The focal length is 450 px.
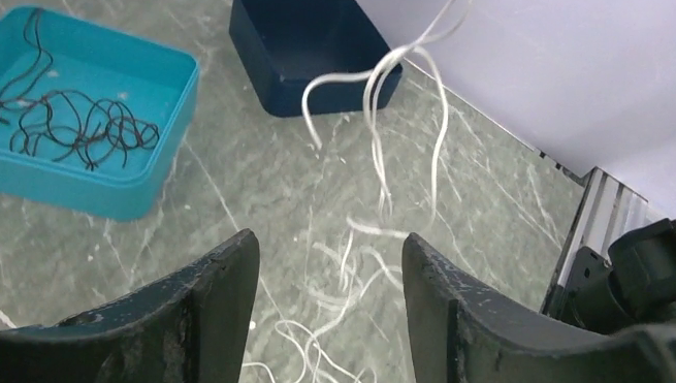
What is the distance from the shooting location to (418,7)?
2.348 feet

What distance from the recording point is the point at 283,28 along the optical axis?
2.119ft

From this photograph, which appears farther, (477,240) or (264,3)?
(264,3)

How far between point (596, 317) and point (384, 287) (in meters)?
0.23

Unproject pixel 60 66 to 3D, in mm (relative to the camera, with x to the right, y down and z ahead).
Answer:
(-299, -135, 482)

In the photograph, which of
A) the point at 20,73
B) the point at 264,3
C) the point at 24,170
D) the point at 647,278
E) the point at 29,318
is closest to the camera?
the point at 29,318

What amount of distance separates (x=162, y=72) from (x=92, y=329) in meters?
0.48

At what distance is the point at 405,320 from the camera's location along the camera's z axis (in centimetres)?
43.0

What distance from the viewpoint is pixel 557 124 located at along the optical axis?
69.0 cm

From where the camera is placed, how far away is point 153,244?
1.309 feet

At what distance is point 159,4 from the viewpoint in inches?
23.72

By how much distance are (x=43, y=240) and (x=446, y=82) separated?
0.62 meters

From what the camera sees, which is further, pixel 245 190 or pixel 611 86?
pixel 611 86

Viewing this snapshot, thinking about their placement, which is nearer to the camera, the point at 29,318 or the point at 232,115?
the point at 29,318

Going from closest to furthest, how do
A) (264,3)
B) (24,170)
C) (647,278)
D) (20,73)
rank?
(24,170), (647,278), (20,73), (264,3)

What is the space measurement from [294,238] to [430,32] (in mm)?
460

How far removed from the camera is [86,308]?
0.35m

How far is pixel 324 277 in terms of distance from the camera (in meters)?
0.43

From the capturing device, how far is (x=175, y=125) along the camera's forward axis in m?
0.44

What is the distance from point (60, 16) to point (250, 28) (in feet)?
0.64

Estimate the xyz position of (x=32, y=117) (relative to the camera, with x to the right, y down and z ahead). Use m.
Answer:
(-0.296, -0.072, 0.433)

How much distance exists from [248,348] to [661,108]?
61.9 cm

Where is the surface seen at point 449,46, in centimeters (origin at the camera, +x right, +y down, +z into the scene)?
(18.2, -23.6, 72.0)
